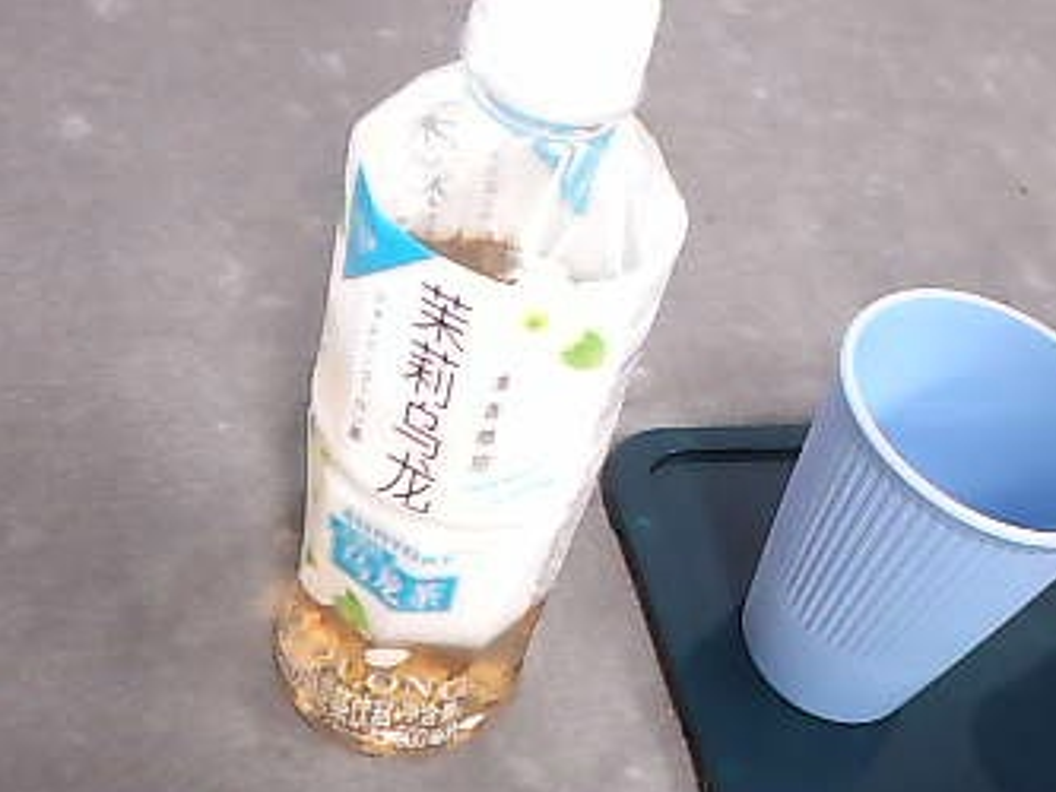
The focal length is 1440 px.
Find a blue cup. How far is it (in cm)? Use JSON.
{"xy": [971, 454], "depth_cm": 40.4}
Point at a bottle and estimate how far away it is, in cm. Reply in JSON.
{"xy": [512, 226], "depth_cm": 24.6}
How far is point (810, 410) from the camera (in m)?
0.50
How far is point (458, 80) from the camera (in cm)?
24.7
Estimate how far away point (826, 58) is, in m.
0.63
